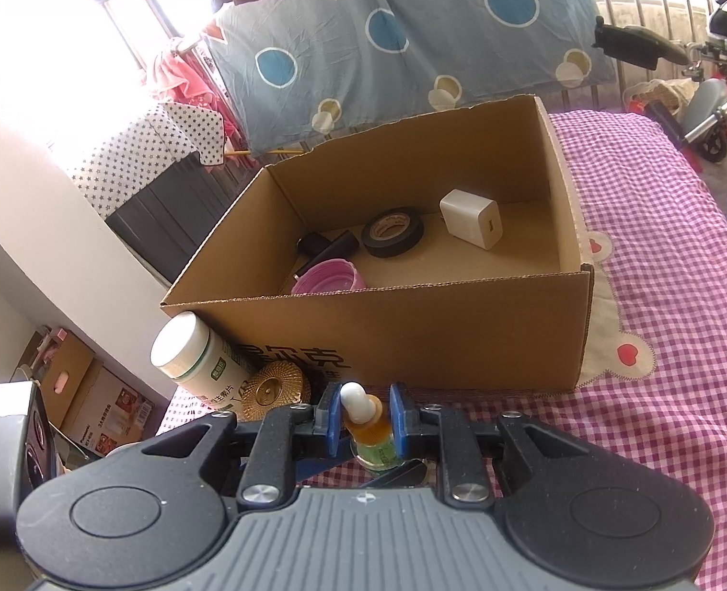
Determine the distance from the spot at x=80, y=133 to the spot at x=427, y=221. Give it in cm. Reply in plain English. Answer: Around 171.0 cm.
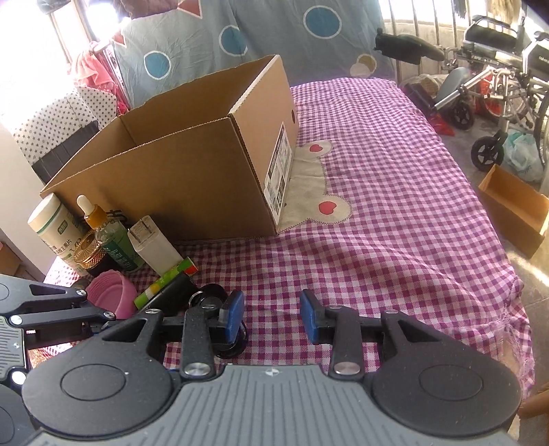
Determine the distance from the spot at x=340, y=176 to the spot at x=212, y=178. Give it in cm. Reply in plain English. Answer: Around 13.3 cm.
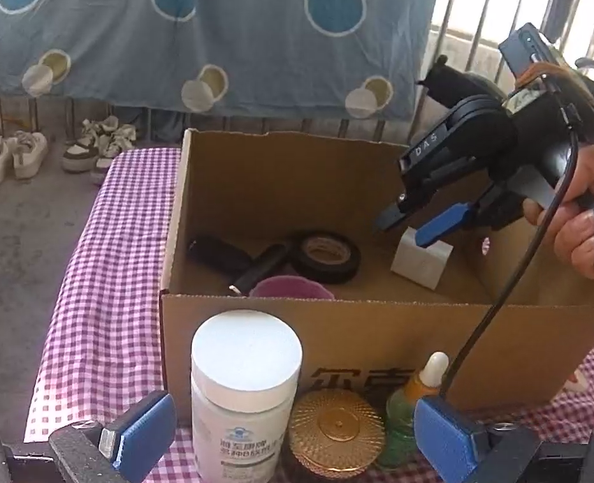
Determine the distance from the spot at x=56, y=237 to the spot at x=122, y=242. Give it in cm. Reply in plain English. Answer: Around 84.8 cm.
